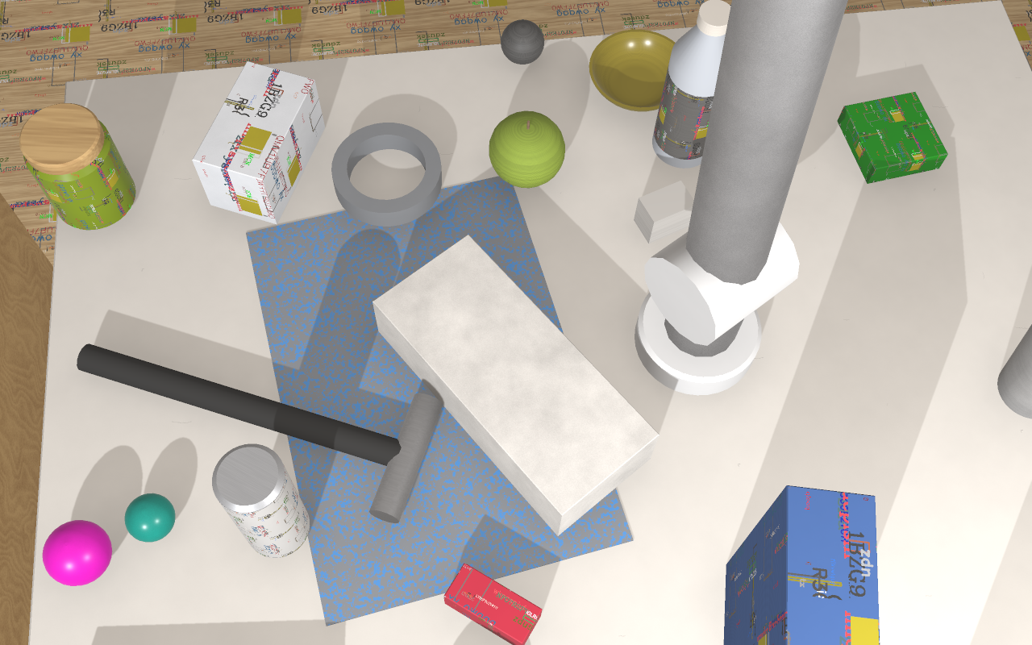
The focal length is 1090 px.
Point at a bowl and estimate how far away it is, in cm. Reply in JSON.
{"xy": [631, 68], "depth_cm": 114.5}
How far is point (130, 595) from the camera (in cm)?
89.3
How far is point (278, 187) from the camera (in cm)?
103.0
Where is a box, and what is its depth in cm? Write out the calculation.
Pixel: (493, 605)
Opposite edges: (452, 582), (532, 630)
Span in pixels = √((532 − 452)² + (630 − 582)²) = 93 px
Physical span ≈ 7.3 cm
Distance from the camera = focal length × physical span / span in pixels = 1090 × 7.3 / 93 = 85.6 cm
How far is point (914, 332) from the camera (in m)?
1.017
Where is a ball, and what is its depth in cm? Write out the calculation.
Pixel: (522, 42)
Opposite edges: (522, 19), (522, 64)
Span in pixels = 64 − 19 = 45 px
Physical span ≈ 4.4 cm
Distance from the camera = focal length × physical span / span in pixels = 1090 × 4.4 / 45 = 106.6 cm
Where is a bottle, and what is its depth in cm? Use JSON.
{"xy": [691, 89], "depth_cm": 98.9}
